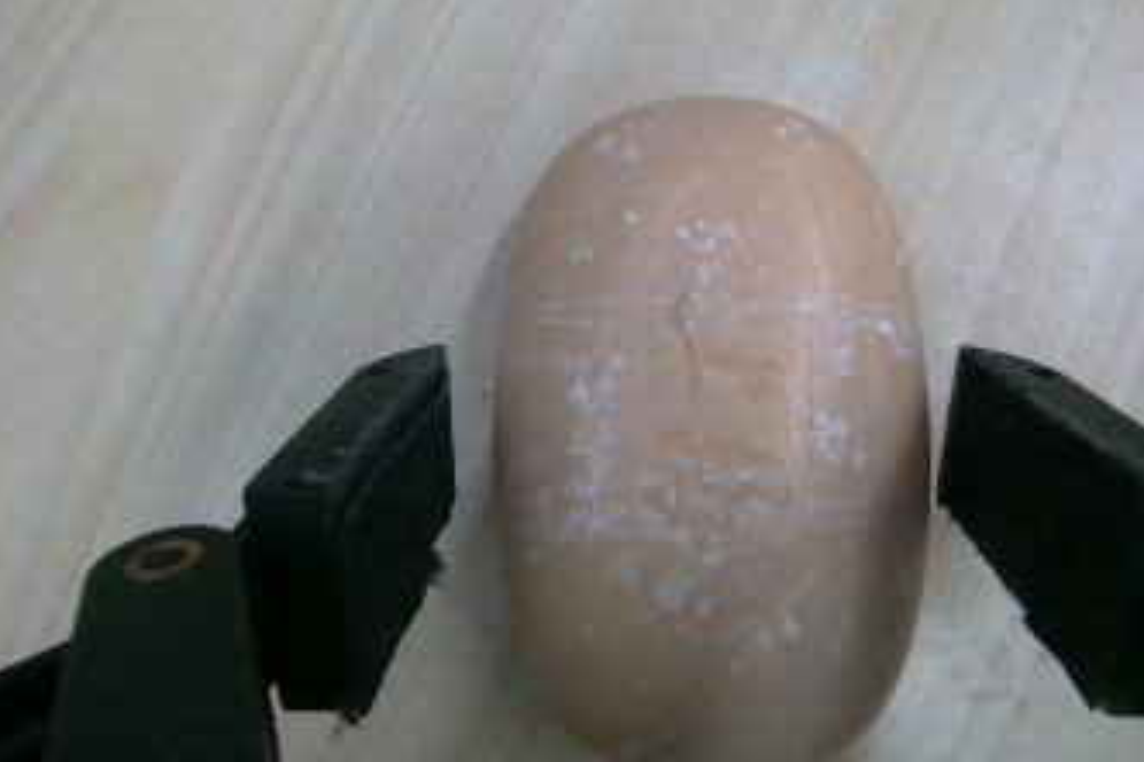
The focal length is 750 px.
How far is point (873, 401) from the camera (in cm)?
8.1
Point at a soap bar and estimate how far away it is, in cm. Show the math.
Location: (711, 418)
Opposite edges: (494, 429), (925, 429)
Apparent size = 925 - 494 = 431 px
Actual size ≈ 4.9 cm
Distance from the camera = focal length * actual size / apparent size = 750 * 4.9 / 431 = 8.5 cm
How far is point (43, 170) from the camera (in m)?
0.127
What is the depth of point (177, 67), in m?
0.129
